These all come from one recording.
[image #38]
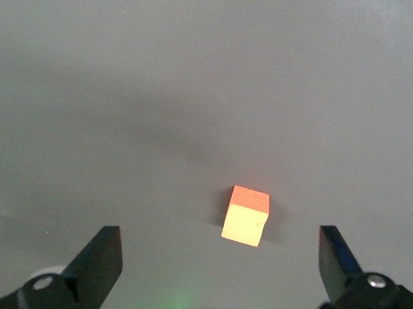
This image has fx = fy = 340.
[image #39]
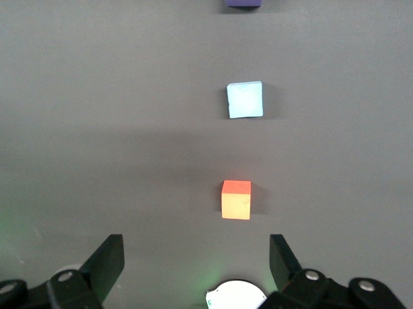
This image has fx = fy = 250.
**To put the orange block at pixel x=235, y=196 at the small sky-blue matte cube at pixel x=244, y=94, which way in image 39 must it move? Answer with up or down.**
Up

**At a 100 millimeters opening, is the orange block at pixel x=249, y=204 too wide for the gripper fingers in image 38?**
No

